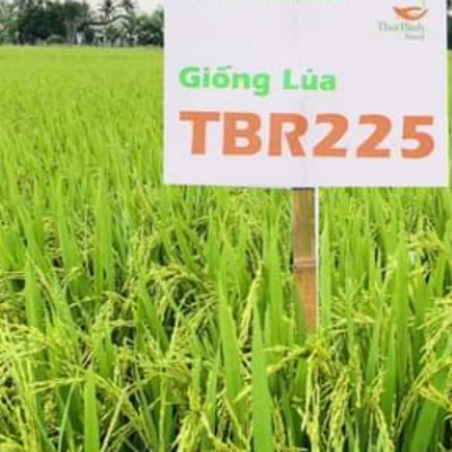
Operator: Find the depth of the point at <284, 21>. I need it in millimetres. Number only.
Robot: 2151
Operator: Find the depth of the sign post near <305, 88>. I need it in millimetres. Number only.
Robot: 2156
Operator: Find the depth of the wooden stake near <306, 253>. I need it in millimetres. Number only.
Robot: 2088
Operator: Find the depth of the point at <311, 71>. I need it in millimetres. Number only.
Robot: 2144
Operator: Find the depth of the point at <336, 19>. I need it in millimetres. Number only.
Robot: 2158
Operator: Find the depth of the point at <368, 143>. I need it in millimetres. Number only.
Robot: 2182
